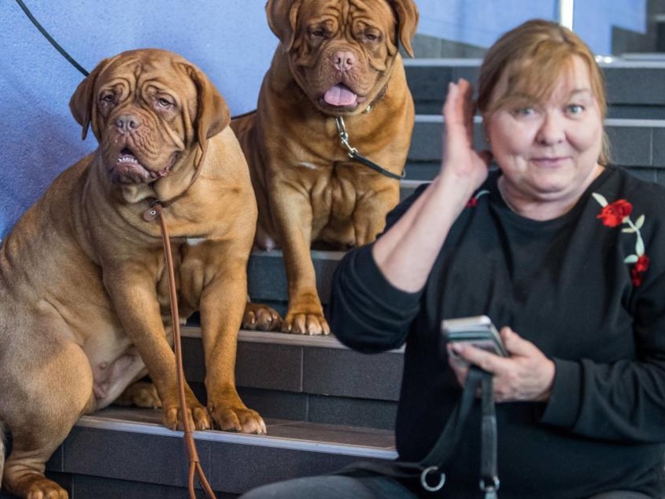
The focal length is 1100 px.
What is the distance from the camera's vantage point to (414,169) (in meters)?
4.08

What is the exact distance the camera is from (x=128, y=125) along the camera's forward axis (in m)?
2.67

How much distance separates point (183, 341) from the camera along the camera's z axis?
3.25m

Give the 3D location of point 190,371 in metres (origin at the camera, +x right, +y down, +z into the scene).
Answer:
(-0.42, 0.36, 3.20)

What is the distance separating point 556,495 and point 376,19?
1760 mm

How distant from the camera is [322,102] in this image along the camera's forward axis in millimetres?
3147

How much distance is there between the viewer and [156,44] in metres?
3.74

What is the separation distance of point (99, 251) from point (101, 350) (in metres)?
0.34

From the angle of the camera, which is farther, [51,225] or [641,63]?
[641,63]

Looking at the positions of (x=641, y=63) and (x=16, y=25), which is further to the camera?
(x=641, y=63)

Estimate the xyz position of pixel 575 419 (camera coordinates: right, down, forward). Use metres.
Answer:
(0.37, 0.26, 1.66)

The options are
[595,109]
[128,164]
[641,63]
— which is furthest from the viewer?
[641,63]

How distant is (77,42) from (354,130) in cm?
90

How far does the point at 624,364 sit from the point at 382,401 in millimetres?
1218

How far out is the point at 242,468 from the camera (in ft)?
8.72

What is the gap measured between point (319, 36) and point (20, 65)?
87 centimetres

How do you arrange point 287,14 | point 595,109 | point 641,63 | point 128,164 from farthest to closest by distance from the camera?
point 641,63, point 287,14, point 128,164, point 595,109

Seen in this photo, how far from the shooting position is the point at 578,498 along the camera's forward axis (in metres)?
1.73

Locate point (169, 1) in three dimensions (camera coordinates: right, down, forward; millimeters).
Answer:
(-566, -859, 3804)

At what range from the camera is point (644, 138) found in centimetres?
363

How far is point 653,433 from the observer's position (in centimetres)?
167

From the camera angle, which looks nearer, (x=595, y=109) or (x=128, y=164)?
(x=595, y=109)

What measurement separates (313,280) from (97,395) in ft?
2.32
